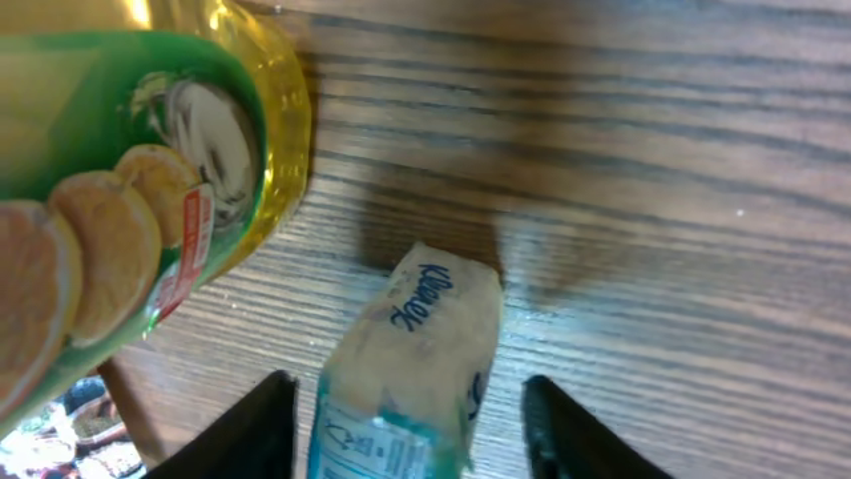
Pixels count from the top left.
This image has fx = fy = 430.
Q: Would the yellow-liquid bottle at (120, 173) need a longer hook than the small Kleenex tissue pack at (428, 319) to pull it in to the camera?
1. no
2. yes
A: 1.
Q: To make space for a caption beside the small Kleenex tissue pack at (428, 319), away from the yellow-liquid bottle at (120, 173), should the image be padded on the right or left edge?
1. right
2. left
A: 1.
Q: To switch this shot from landscape to portrait, suppose you rotate it a quarter turn to the left, counterclockwise. Would the small Kleenex tissue pack at (428, 319) then sit below or above the yellow-liquid bottle at (120, 173)?
1. below
2. above
A: 2.
